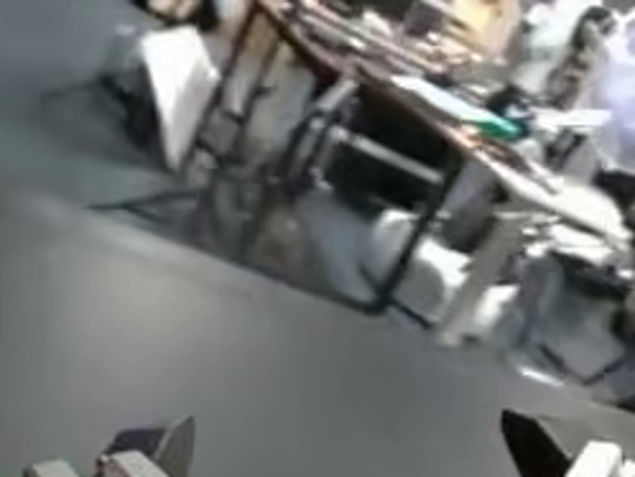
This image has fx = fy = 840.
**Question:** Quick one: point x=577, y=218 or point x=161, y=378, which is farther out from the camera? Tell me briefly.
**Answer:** For point x=161, y=378 versus point x=577, y=218, the deeper object is point x=577, y=218.

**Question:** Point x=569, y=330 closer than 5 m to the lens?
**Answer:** Yes

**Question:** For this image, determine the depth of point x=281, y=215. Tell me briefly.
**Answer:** Point x=281, y=215 is at a depth of 3.27 m.

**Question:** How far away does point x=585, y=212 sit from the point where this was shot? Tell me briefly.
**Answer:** The camera's distance to point x=585, y=212 comes out to 1.66 m.

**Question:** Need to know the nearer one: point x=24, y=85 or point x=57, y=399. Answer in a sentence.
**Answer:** In the comparison between point x=24, y=85 and point x=57, y=399, the closer to the camera is point x=57, y=399.

